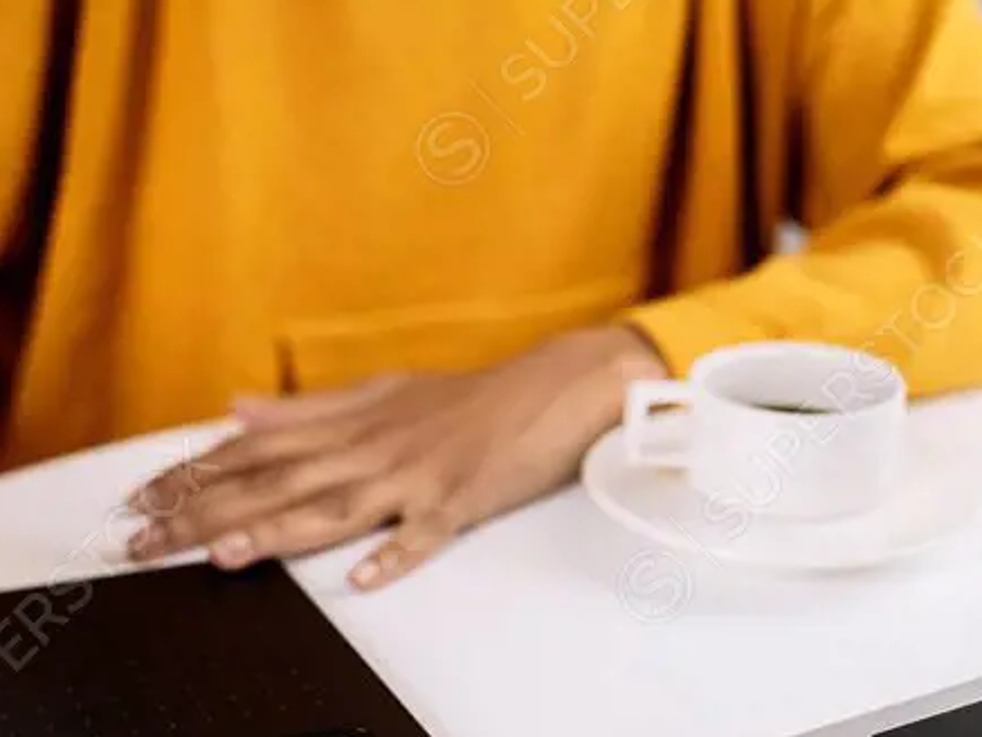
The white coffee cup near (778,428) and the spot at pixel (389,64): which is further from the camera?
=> The spot at pixel (389,64)
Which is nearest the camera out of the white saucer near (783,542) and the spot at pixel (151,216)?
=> The white saucer near (783,542)
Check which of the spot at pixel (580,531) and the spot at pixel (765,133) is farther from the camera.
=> The spot at pixel (765,133)
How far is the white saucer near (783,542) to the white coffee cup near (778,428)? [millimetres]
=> 39 millimetres
